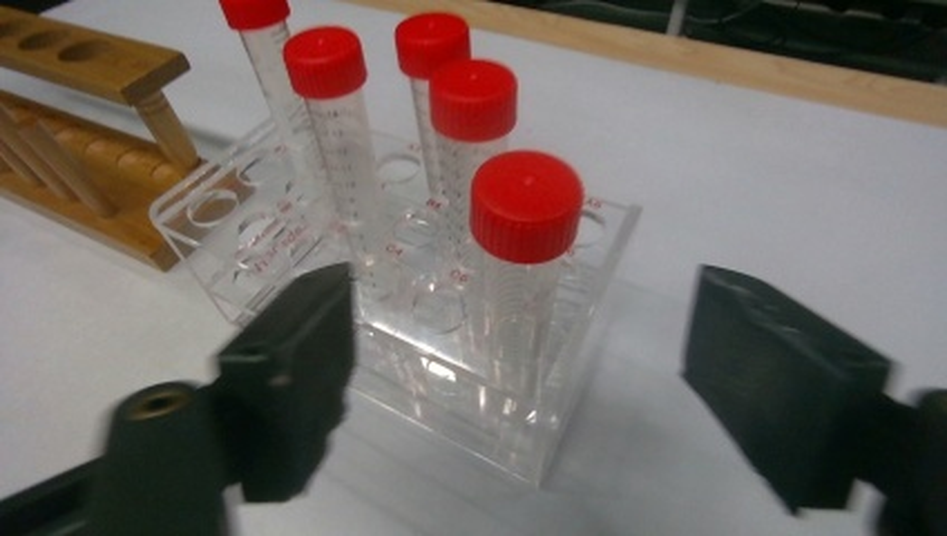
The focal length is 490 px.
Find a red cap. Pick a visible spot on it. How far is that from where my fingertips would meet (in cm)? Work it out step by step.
Where the fingertips would meet: at (511, 295), depth ≈ 11.2 cm
Red cap: at (528, 195), depth ≈ 8.6 cm
Ahead = object depth - fingertip depth = 8.6 - 11.2 = -2.6 cm
Right of the fingertips ≈ 0.1 cm
Down from the fingertips ≈ -1.9 cm
Total distance = √(ahead² + right² + down²) = √((-2.6)² + 0.1² + (-1.9)²) = 3.2 cm
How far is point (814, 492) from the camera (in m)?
0.07
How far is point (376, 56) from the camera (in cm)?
38.4
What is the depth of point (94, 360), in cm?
21.6
